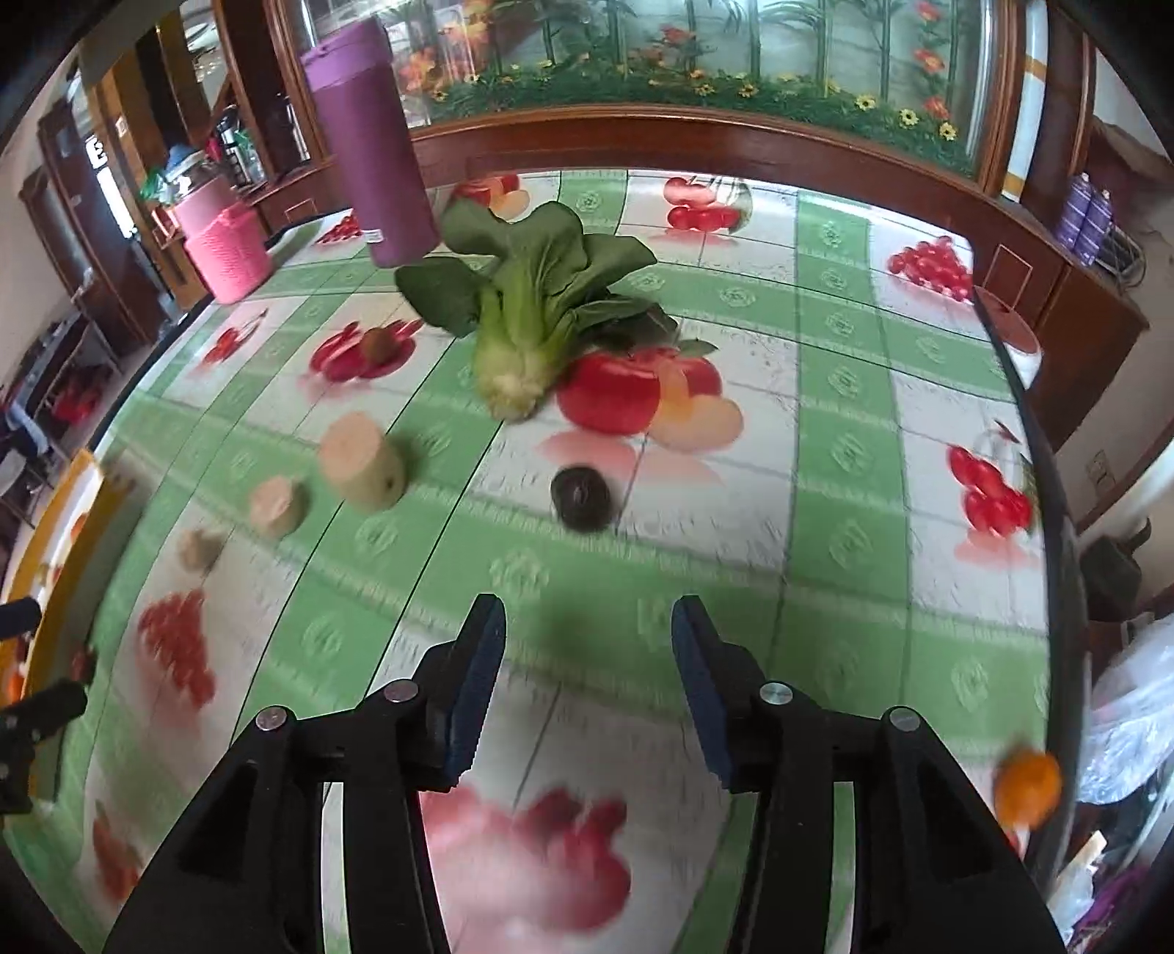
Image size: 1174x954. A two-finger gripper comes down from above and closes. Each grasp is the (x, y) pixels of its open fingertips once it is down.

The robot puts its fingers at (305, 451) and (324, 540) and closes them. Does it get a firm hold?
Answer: No

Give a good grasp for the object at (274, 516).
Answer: [[255, 550], [313, 474]]

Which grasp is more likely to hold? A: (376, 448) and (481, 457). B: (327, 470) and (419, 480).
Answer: B

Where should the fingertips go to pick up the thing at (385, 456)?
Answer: [[326, 513], [413, 439]]

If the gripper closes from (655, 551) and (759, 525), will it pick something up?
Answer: No

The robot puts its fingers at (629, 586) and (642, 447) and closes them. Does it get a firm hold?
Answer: No

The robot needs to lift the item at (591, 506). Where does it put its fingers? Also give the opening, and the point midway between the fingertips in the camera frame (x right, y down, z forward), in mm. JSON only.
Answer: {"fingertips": [[530, 516], [635, 497]], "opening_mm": 42, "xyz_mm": [0, 6, 174]}

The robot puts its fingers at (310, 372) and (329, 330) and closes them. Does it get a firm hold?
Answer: No

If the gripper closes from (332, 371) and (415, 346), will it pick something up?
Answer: No

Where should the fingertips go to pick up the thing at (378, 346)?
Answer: [[376, 380], [394, 329]]

